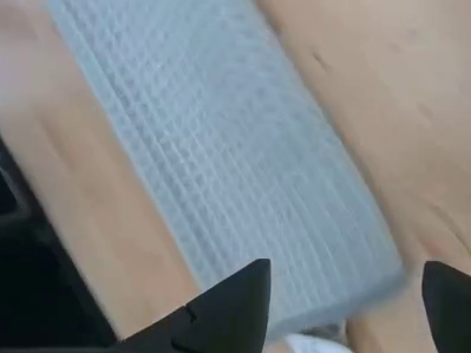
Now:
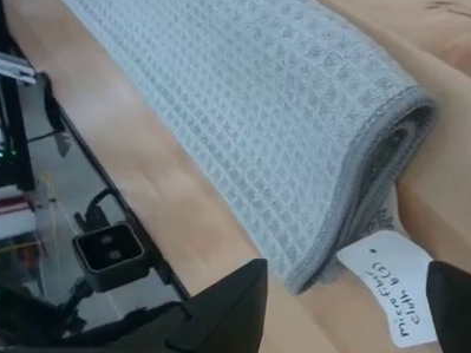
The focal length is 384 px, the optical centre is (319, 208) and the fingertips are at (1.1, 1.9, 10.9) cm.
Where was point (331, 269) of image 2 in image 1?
[275, 342]
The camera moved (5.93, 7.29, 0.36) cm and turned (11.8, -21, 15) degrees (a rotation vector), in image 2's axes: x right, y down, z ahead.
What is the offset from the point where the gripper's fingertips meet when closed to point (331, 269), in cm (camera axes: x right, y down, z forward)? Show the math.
In image 1: (275, 342)
Lens distortion: small
With the camera's turn undone = (275, 342) rotated by (-11.8, 21, -15) degrees = (474, 436)
Parallax in y = 436 - 269 = 167 px
Pixels from centre = 436 - 208 = 228 px
Depth = (focal length * move down - pixels from centre * move ahead) / parallax = (384 * 7.29 - 228 * 0.36) / 167 = (2799.36 - 82.08) / 167 = 2717.28 / 167 = 16.3 cm
Right of the camera = (x - centre x) * depth / focal length = (331 - 319) * 16.3 / 384 = 0.5 cm
Down from the camera = (y - centre y) * depth / focal length = (269 - 208) * 16.3 / 384 = 2.6 cm
Offset = (right, down, depth) - fingertips = (0.5, 2.6, 16.3) - (1.1, 1.9, 10.9) = (-0.6, 0.7, 5.4) cm
Between the fingers? no
